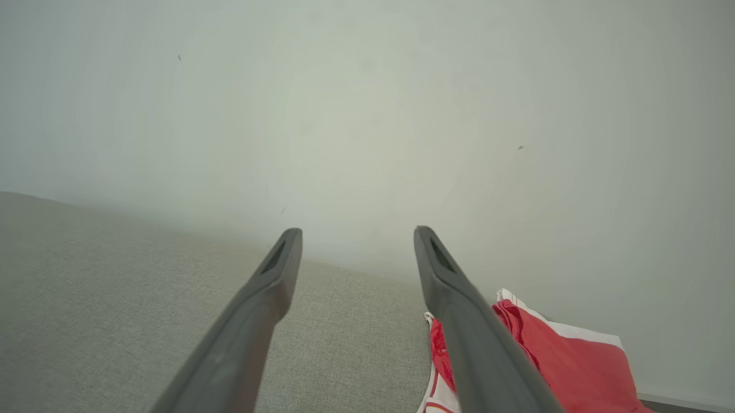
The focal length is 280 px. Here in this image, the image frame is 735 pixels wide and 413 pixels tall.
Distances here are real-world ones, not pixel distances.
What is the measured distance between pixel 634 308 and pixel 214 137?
33.41 inches

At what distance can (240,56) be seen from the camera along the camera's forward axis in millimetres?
440

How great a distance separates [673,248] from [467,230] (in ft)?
1.151

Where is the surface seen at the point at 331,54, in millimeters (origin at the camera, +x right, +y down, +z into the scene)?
(-54, -264, 420)

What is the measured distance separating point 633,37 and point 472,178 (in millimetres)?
275

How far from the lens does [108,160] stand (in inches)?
21.91

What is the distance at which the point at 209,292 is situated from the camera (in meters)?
0.334

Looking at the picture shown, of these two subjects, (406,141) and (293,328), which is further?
(406,141)

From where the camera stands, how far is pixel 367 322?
1.089 feet

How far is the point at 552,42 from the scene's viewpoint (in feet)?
1.216

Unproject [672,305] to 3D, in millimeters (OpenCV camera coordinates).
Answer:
(577, 145, 499)

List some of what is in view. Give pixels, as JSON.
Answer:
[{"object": "garment", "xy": [563, 367]}]

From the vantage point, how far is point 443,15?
0.378 metres

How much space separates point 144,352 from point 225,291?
0.101 meters

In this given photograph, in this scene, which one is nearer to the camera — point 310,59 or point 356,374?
point 356,374

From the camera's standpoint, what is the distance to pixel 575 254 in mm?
491

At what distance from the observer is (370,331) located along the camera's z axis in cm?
31.9

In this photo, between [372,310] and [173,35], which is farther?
[173,35]
